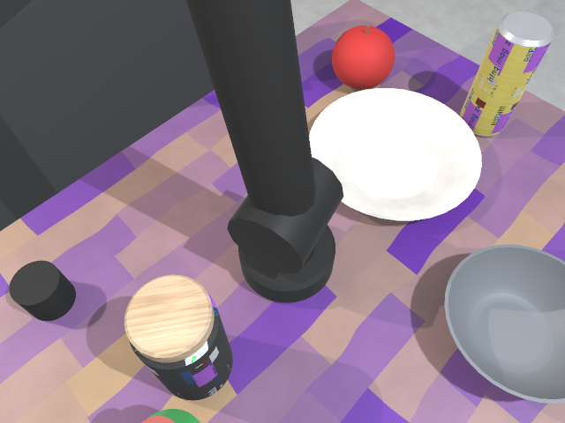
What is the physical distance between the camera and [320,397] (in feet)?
1.34

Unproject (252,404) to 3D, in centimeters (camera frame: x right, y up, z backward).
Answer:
(-2.5, -16.4, -40.5)

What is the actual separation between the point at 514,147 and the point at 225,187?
0.34 m

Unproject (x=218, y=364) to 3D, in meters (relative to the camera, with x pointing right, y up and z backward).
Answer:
(-0.049, -0.117, -0.364)

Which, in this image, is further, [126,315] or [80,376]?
[80,376]

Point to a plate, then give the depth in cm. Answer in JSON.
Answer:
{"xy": [397, 153], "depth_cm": 54.6}

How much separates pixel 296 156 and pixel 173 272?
216 mm

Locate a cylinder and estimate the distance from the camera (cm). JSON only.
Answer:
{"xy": [42, 291], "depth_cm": 42.1}

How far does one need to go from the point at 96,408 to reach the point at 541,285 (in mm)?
410

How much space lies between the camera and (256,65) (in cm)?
25.5

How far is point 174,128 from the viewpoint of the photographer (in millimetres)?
577

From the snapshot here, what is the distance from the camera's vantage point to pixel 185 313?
31.9cm

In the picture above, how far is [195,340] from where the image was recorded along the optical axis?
0.31m

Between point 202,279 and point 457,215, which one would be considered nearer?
point 202,279

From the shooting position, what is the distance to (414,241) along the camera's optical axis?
0.49 meters

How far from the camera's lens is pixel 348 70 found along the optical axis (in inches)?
22.31

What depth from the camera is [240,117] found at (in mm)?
287

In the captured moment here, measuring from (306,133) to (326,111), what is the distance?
0.24 m

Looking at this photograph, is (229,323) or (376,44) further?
(376,44)
